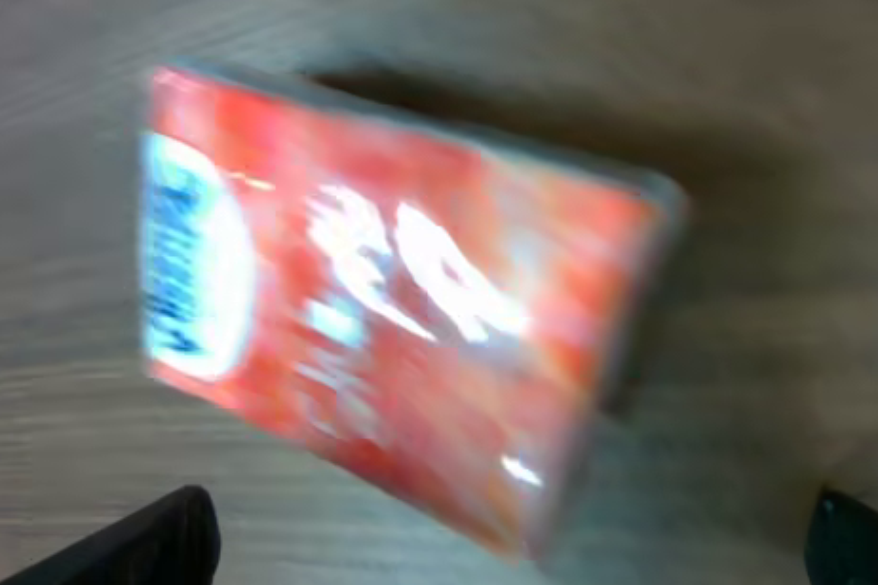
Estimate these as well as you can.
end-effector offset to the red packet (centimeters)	left by 1.5, up by 3.7, forward by 0.0
